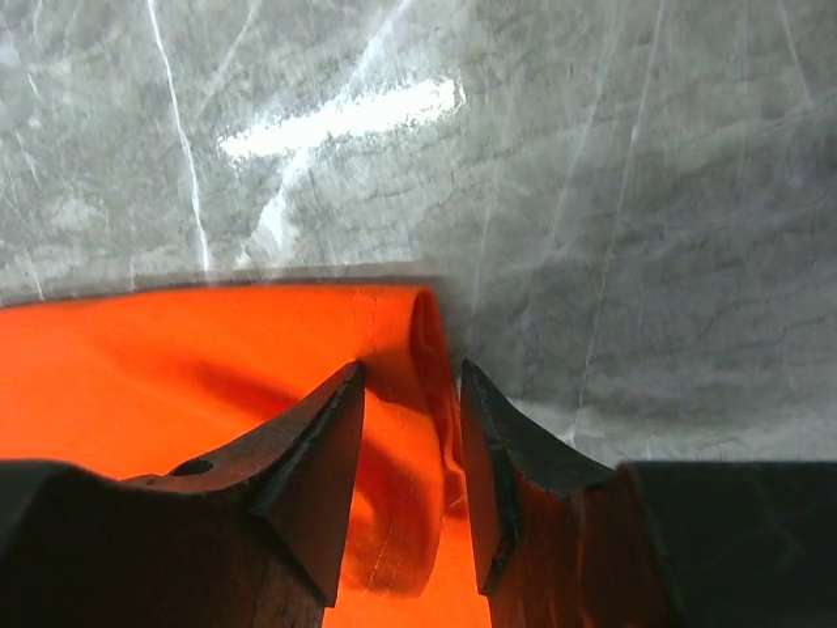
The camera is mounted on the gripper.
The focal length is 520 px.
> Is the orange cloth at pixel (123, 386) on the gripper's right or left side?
Left.
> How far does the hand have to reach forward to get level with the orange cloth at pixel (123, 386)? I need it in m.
About 0.013 m.
